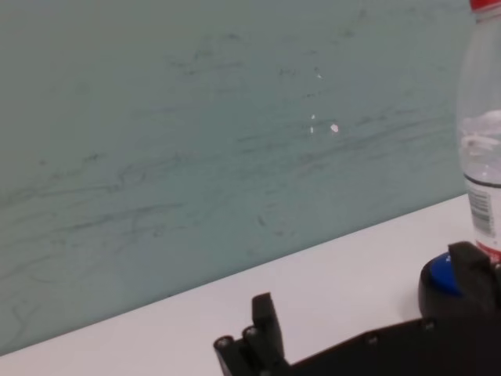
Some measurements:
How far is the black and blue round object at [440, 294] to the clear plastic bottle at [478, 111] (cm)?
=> 15.1
